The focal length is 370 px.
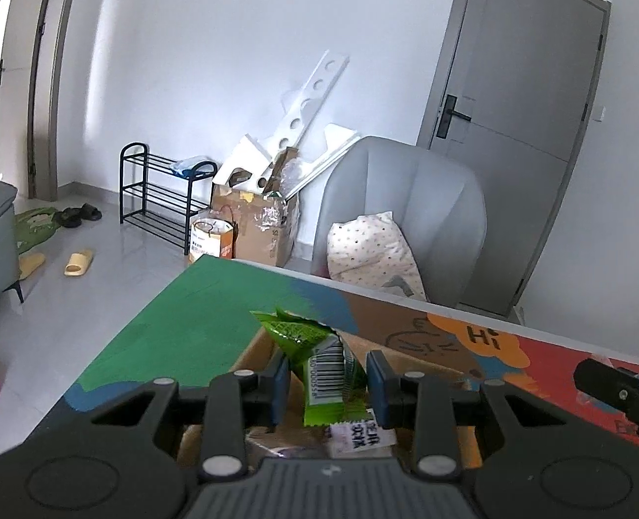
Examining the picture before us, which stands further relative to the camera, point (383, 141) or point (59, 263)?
point (59, 263)

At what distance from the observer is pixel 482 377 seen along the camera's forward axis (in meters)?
0.404

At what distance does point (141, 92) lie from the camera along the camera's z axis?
194.9 centimetres

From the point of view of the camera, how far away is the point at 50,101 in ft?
6.025

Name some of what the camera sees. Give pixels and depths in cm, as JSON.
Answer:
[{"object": "colourful mat", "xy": [176, 326], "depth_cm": 38.4}, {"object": "green snack packet", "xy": [329, 375], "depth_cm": 13.5}]

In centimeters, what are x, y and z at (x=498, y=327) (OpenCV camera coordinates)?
(28.0, 10.5, 52.2)

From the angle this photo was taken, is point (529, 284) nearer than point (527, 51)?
No

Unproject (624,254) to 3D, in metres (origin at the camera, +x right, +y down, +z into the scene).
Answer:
(1.174, -0.033, 1.056)

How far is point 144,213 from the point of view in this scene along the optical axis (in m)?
2.243

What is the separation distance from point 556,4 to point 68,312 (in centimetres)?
282.1

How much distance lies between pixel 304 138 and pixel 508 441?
75.79 inches

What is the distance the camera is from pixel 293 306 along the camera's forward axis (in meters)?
0.469

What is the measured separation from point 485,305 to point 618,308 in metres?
1.029

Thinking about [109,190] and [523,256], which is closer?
[523,256]

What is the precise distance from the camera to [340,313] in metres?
0.478

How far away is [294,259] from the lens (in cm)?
205.4

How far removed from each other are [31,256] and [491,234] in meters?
2.548

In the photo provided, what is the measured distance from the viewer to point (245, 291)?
1.571 ft
